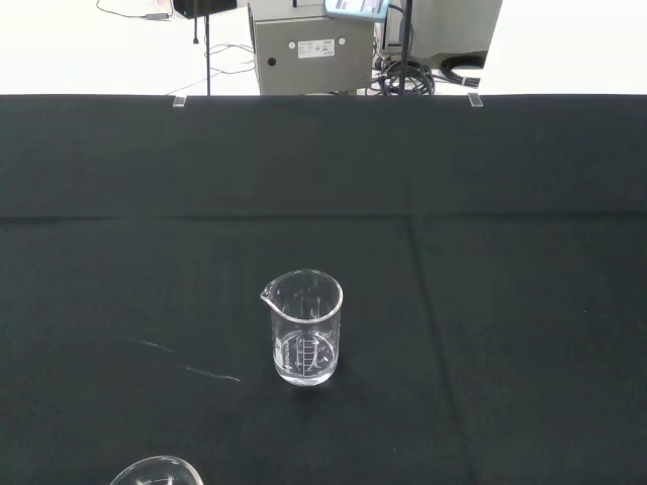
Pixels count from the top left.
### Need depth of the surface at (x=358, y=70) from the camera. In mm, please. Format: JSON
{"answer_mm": 2259}

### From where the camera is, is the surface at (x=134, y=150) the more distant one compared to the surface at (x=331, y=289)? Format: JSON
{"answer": true}

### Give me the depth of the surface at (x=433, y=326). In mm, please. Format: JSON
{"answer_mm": 665}

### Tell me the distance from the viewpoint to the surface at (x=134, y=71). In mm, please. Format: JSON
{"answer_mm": 2701}

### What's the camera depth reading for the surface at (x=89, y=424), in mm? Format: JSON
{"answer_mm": 567}

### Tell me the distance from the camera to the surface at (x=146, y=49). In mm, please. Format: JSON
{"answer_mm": 2871}

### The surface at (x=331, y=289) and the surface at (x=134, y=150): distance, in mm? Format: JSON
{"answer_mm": 471}

